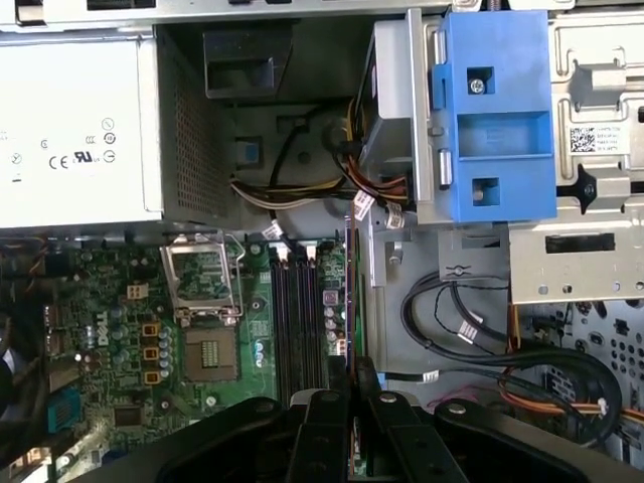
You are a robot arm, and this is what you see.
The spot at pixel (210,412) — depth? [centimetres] 30.8cm.
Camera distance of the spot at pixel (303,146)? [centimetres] 31.6cm or so.
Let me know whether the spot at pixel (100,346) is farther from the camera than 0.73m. nope
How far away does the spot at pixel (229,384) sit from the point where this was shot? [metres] Roughly 0.308m.
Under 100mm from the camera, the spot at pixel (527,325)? nope
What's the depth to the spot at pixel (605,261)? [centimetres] I'd say 16.2cm.
